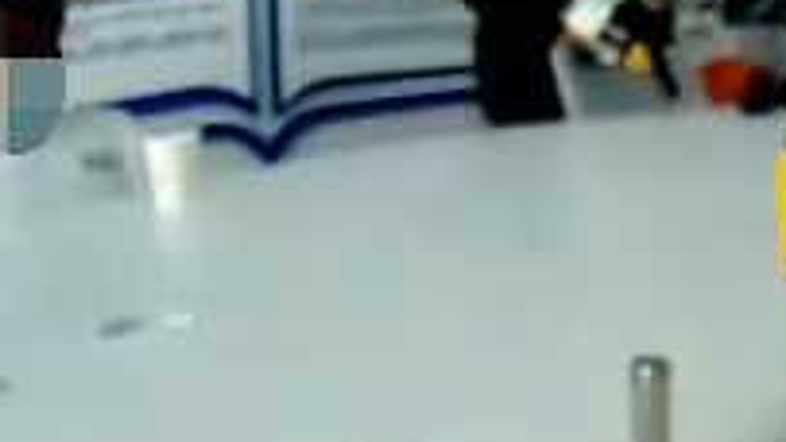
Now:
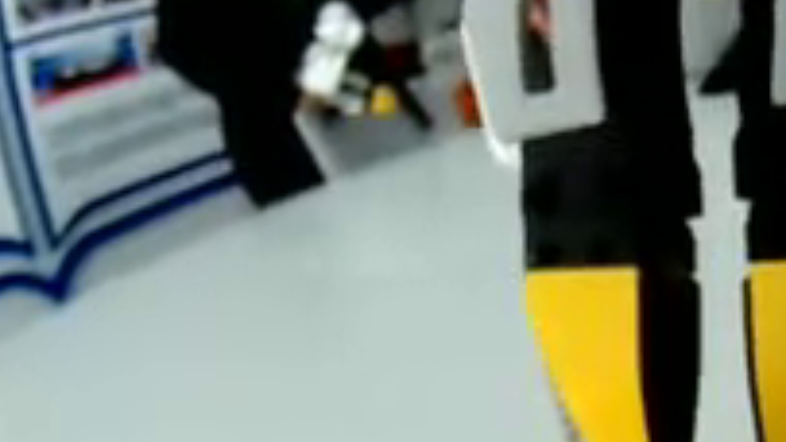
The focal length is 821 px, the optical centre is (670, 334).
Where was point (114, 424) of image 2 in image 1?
[352, 263]
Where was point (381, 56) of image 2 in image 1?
[643, 17]
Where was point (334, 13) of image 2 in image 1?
out of view
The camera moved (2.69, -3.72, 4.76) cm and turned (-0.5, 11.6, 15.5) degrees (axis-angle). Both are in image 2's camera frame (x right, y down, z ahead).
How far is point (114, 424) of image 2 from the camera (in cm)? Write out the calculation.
Same point in image 1: (352, 263)
Lens distortion: too large to triangulate
Depth by eye: about 44.7 cm
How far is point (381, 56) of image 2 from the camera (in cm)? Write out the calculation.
Same point in image 1: (643, 17)
Lens distortion: too large to triangulate
Depth by eye: about 142.1 cm
